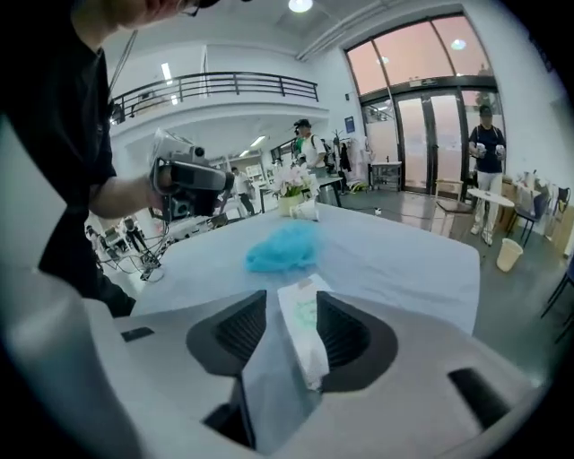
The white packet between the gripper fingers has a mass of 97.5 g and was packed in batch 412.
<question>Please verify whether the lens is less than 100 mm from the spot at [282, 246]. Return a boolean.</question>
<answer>false</answer>
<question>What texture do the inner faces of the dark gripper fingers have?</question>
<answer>Ridged, with parallel grooves</answer>
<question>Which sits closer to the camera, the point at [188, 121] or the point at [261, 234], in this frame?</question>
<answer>the point at [261, 234]</answer>
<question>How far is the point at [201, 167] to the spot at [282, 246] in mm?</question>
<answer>189 mm</answer>
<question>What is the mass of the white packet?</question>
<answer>97.5 g</answer>
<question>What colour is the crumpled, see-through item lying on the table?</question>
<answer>Bright blue</answer>
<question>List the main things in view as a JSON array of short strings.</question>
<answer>["gripper fingers", "white packet", "blue crumpled item", "table", "flowers in a pot", "people", "glass doors", "balcony railing", "chairs", "waste bin", "small round table"]</answer>
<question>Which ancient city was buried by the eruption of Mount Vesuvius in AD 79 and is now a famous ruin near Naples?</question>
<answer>Pompeii</answer>
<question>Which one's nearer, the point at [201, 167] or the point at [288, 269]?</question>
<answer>the point at [201, 167]</answer>
